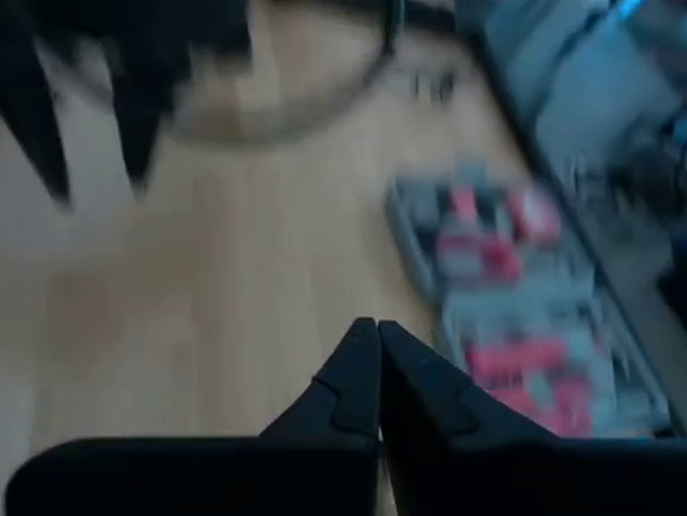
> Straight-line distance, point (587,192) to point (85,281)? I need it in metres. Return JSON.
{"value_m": 2.21}
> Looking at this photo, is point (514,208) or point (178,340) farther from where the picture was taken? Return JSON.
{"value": "point (514,208)"}
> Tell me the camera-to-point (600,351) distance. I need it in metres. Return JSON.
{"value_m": 0.41}
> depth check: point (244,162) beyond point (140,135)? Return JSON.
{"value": true}
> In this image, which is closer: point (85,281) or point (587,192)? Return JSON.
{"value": "point (85,281)"}
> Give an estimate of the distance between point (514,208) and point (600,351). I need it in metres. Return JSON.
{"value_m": 0.15}
